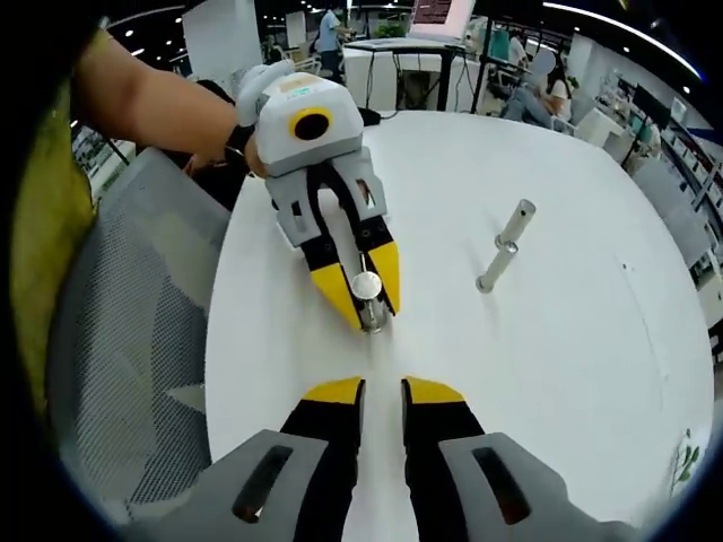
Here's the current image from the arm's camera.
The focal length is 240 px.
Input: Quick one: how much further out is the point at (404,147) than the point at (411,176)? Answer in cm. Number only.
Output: 4.7
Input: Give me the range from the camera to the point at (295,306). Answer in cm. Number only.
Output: 21.2
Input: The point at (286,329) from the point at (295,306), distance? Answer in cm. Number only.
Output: 2.3
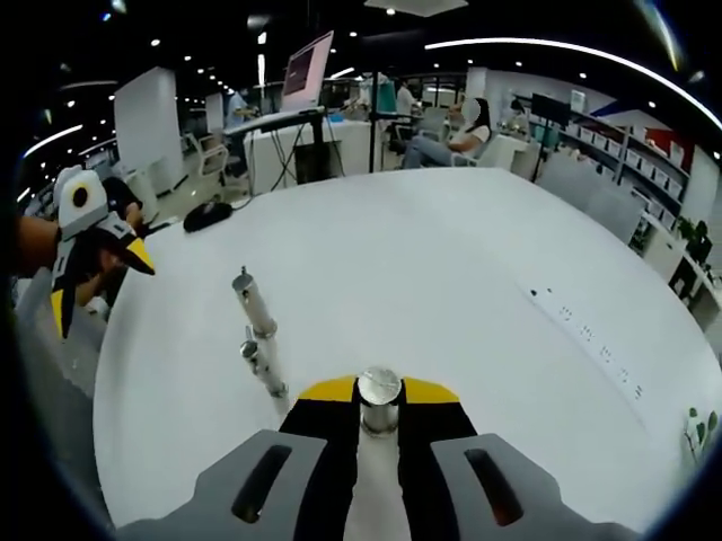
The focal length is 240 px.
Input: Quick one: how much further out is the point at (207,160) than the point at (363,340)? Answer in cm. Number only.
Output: 171.1
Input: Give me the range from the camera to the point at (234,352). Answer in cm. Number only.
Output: 19.0
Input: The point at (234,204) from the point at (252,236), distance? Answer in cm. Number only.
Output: 17.6
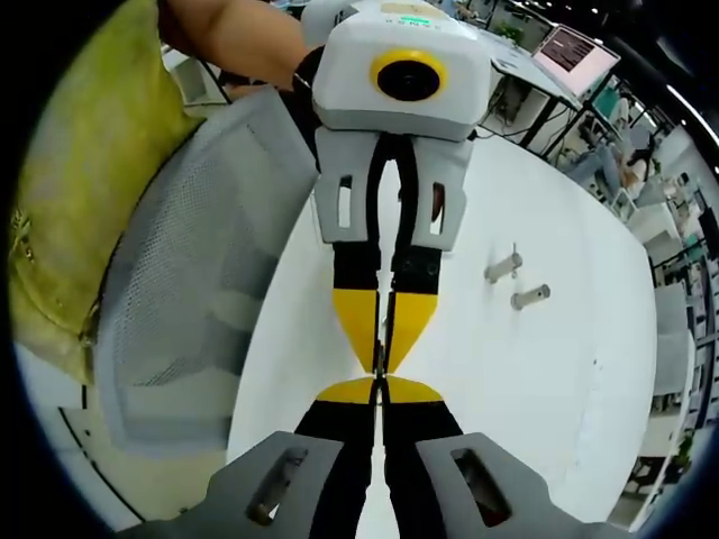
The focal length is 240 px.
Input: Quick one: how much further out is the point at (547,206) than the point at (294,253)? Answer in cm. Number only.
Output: 10.1
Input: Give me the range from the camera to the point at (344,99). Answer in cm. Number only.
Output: 8.1
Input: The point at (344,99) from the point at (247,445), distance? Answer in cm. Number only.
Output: 33.6
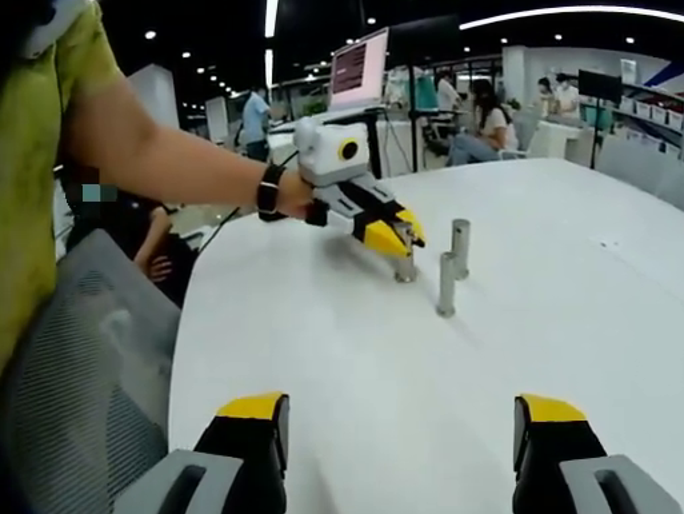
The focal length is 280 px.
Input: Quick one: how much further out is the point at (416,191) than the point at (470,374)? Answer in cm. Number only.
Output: 37.8
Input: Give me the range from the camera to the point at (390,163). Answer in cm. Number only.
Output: 204.9
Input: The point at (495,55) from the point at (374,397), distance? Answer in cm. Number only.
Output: 705.9
